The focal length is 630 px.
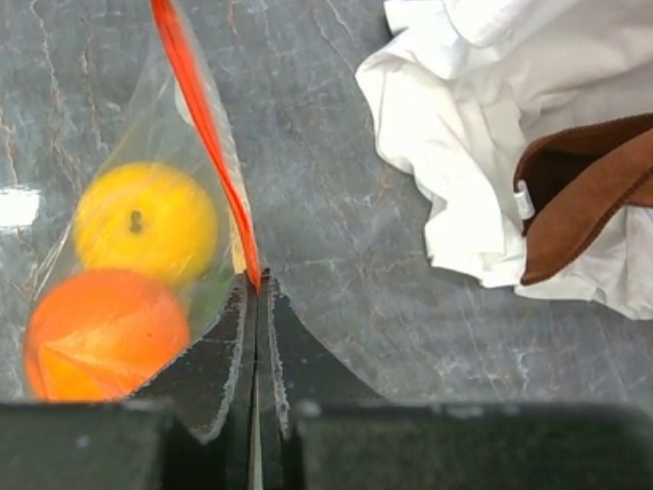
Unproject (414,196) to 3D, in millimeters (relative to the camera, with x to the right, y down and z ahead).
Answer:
(71, -40, 521)

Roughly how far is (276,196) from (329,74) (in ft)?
0.391

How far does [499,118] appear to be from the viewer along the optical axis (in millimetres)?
535

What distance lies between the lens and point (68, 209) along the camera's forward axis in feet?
1.368

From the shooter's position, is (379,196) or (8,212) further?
(379,196)

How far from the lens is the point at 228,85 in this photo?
48.1 cm

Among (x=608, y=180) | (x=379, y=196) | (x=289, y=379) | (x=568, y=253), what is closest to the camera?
(x=289, y=379)

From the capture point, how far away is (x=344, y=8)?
0.537 metres

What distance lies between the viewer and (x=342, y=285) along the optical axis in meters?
0.480

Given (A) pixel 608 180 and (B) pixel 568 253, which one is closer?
(A) pixel 608 180

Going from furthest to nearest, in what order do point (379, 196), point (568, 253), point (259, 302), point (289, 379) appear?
point (379, 196), point (568, 253), point (259, 302), point (289, 379)

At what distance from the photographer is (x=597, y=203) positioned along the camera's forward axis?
39.6 cm

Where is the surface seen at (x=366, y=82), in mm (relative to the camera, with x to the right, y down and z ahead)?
(33, -135, 521)

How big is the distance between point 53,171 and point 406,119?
0.275 metres

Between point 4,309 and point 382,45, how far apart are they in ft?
1.209

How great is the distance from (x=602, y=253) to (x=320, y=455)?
572mm

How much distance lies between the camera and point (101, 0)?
0.458 m

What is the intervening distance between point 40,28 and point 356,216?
10.93 inches

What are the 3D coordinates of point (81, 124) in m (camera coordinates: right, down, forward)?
(-0.176, -0.086, 0.432)

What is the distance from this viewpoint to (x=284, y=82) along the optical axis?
1.641 ft

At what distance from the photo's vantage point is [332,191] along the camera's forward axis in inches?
19.47

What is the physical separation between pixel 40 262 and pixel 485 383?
1.126 ft
